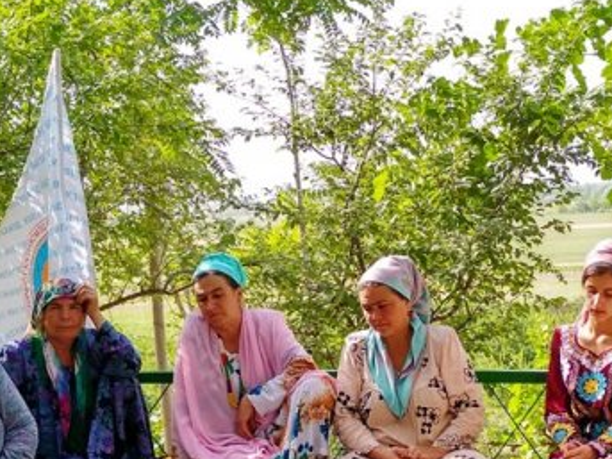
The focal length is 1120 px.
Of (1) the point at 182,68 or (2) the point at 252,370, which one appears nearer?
(2) the point at 252,370

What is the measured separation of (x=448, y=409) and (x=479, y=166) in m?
2.80

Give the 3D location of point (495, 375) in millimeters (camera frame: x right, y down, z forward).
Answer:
(1054, 813, 6158)

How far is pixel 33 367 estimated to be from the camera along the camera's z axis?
5899 millimetres

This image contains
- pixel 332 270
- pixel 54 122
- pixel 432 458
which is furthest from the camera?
pixel 332 270

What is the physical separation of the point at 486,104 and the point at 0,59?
3.61 m

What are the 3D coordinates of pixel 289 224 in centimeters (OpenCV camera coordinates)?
(-13, -4, 922)

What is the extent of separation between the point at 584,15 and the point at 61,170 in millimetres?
3080

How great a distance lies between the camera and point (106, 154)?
9.69m

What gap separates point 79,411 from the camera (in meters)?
5.95

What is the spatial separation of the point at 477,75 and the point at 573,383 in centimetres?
341

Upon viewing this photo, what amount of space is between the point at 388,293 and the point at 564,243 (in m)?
4.49

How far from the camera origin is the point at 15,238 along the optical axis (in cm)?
635

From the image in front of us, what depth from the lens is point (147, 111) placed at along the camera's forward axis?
926cm

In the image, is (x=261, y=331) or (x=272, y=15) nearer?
(x=261, y=331)

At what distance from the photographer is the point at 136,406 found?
608 cm

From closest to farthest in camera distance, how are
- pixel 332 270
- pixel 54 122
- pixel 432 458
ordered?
pixel 432 458 → pixel 54 122 → pixel 332 270

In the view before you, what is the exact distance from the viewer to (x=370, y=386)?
5.70 meters

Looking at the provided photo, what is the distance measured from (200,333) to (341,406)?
2.99ft

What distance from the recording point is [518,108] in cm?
792

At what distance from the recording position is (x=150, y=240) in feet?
33.2

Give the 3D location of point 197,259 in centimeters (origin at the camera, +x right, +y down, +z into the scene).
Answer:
(-95, 27, 990)

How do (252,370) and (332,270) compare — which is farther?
(332,270)
